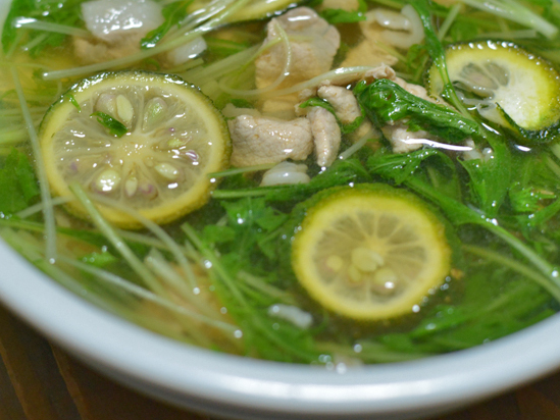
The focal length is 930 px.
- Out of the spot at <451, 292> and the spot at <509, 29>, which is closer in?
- The spot at <451, 292>
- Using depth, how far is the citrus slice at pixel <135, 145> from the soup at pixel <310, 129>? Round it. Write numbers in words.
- Four centimetres
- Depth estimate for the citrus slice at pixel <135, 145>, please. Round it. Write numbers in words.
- Twenty centimetres
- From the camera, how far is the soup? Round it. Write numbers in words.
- Twenty-one centimetres
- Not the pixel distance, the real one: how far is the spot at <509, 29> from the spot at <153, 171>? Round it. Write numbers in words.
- Ten centimetres
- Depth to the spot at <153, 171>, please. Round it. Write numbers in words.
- Twenty centimetres
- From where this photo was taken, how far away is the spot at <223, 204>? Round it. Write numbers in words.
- Twenty centimetres
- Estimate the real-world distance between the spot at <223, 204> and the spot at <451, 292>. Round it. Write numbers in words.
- Five centimetres
